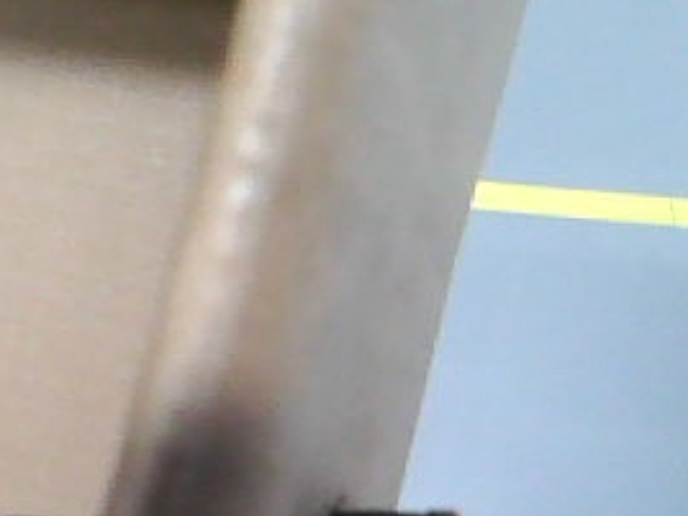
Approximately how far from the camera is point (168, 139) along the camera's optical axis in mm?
321

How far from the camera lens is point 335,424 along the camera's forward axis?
0.111 metres

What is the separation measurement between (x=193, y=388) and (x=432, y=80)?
5.8cm

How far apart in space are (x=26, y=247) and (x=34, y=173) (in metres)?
0.020

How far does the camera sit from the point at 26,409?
1.050 ft

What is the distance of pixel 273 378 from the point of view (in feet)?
0.288

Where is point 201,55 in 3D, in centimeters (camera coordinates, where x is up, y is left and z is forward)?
(5.2, 3.6, 32.1)

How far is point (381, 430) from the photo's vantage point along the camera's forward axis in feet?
0.477

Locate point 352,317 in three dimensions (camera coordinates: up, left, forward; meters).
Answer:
(-0.005, -0.001, 0.112)

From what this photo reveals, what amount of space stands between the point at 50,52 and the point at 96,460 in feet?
0.351

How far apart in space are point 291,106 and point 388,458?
0.270 ft

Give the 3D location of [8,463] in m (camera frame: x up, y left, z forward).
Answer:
(-0.053, 0.085, 0.318)

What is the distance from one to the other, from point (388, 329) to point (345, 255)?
0.035 m

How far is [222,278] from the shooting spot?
0.084m

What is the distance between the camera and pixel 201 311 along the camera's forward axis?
84 millimetres

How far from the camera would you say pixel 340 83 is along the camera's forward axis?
9.2cm

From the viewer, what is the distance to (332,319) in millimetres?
103
